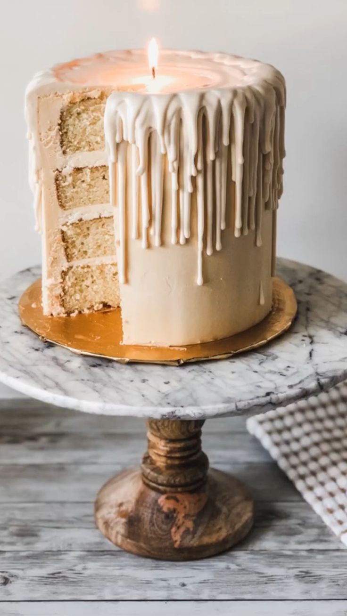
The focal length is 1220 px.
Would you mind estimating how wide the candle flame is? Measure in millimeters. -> 7
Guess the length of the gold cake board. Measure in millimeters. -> 165
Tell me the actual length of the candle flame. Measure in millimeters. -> 25
